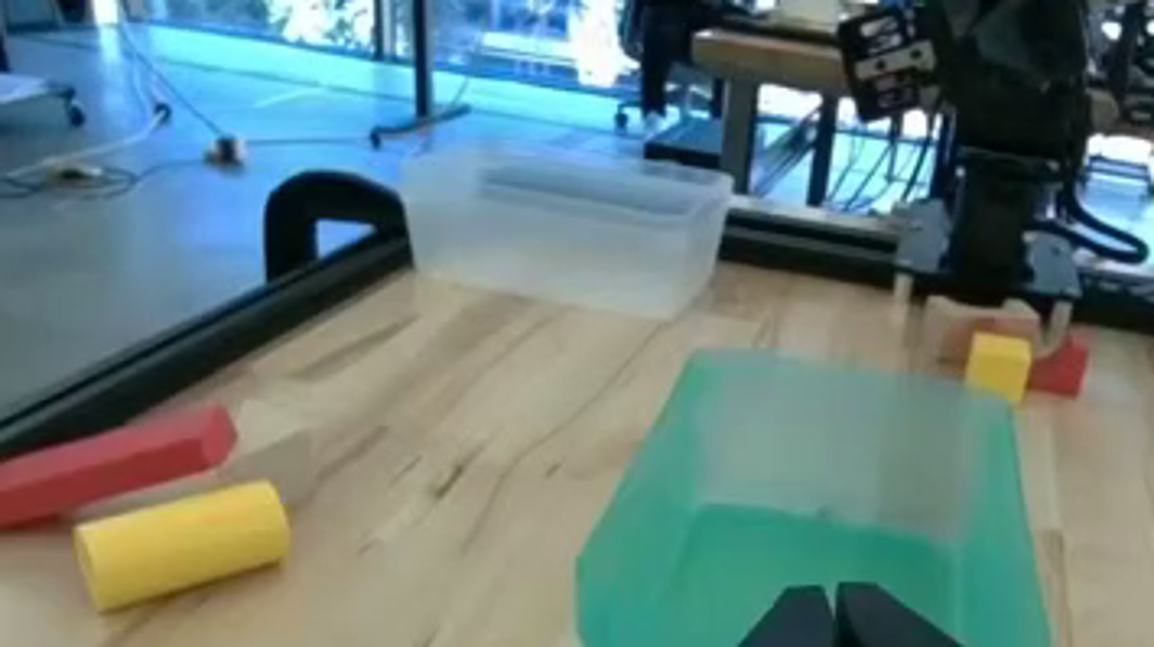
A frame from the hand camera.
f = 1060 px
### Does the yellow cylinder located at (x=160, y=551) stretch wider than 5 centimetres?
No.

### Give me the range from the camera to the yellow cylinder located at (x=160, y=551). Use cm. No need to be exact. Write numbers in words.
Thirty-four centimetres.

